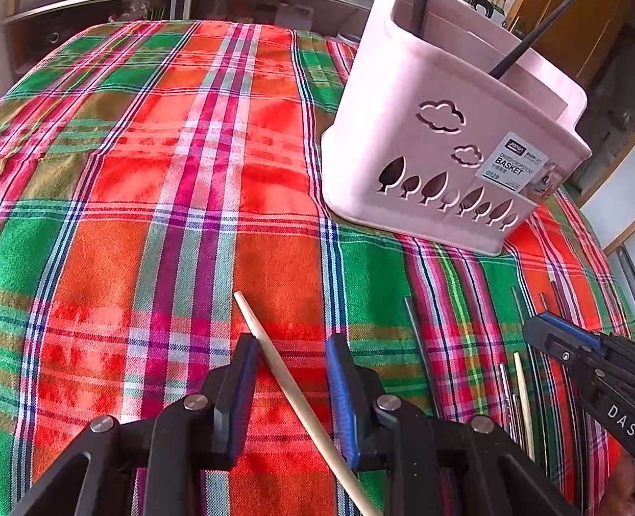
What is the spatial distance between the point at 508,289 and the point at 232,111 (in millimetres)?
237

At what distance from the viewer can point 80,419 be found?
0.269 feet

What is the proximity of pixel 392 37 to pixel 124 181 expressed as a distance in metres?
0.154

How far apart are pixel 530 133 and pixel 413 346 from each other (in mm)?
127

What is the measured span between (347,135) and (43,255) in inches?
6.93

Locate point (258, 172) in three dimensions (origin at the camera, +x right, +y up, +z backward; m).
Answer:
(-0.034, 0.050, -0.177)

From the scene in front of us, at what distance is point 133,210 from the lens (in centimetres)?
13.8

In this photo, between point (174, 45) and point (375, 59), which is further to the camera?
point (174, 45)

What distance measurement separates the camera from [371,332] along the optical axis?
0.469ft

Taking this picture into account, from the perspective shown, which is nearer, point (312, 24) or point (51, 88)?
point (51, 88)

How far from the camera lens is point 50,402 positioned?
80 millimetres

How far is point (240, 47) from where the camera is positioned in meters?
0.295

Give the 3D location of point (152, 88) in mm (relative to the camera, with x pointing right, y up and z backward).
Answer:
(-134, 143, -207)

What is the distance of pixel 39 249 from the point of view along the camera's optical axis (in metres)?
0.109

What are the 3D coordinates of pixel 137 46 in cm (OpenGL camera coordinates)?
(-19.9, 24.4, -25.3)

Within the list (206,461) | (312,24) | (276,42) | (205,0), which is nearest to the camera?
(206,461)

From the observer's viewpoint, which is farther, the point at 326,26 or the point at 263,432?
the point at 326,26

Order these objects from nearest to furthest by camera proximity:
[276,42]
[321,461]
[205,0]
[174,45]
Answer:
1. [321,461]
2. [174,45]
3. [276,42]
4. [205,0]

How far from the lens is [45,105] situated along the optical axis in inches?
6.37

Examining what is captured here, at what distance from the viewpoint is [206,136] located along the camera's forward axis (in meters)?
0.184

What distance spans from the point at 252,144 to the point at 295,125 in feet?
0.144

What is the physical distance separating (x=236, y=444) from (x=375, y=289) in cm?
10.7

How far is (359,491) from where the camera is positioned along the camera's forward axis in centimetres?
9.0
